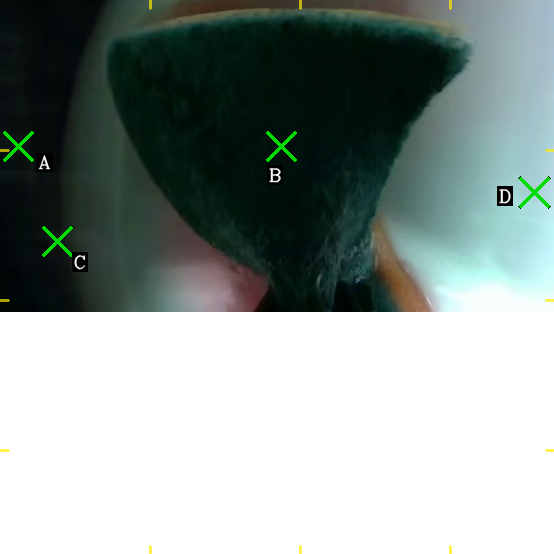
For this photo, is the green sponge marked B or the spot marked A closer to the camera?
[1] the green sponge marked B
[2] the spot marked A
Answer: 1
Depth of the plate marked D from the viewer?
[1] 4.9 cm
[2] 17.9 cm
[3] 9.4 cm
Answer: 3
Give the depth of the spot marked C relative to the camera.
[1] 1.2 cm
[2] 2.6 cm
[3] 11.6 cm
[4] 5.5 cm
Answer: 3
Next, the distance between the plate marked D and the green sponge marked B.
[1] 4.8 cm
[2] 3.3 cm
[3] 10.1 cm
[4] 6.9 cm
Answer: 4
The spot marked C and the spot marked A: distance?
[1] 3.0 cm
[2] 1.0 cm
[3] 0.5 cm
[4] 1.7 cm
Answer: 1
